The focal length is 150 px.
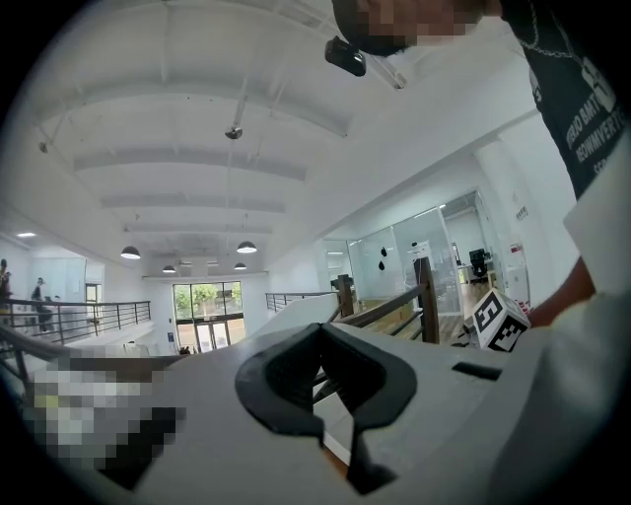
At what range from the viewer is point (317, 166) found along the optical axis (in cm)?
308.9

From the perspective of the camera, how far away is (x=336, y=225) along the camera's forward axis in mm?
2754

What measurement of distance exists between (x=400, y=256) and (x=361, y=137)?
3000 mm

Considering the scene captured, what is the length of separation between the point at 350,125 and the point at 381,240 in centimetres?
306.7

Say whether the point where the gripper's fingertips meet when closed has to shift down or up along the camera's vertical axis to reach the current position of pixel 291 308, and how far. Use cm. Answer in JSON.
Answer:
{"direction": "down", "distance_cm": 78.2}

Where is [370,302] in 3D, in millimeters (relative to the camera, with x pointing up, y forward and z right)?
(-1546, 4142, 1579)

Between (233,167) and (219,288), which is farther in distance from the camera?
(219,288)

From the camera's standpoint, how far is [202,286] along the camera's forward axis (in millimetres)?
6139

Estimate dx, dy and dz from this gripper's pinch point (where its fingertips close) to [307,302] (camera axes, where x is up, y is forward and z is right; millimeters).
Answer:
(-742, 2083, -158)

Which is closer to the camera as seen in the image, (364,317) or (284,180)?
(364,317)

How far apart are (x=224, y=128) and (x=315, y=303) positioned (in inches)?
134.34

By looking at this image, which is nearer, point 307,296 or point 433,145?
point 433,145

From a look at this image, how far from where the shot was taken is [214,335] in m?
5.90

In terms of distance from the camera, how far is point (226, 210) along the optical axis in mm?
3761

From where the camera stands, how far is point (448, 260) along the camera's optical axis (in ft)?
8.68

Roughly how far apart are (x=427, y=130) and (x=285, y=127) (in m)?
2.26

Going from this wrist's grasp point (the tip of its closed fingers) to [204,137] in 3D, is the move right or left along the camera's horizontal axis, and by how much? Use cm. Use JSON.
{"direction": "left", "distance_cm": 208.1}

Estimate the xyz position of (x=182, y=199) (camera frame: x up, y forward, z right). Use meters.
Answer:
(1.428, 3.233, -3.776)

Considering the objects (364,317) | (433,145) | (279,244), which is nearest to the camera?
(364,317)

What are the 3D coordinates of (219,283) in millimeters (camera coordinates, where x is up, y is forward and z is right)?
(-1655, 6527, -4840)

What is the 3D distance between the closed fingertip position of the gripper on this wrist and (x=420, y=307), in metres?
1.65

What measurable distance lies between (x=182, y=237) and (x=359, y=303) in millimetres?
6957

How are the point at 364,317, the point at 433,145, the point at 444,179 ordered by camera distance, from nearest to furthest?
the point at 364,317 < the point at 433,145 < the point at 444,179

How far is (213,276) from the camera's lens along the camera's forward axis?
19.948ft

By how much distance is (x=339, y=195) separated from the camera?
254.2 cm

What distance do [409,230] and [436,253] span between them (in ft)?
2.92

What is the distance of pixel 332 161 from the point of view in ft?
8.70
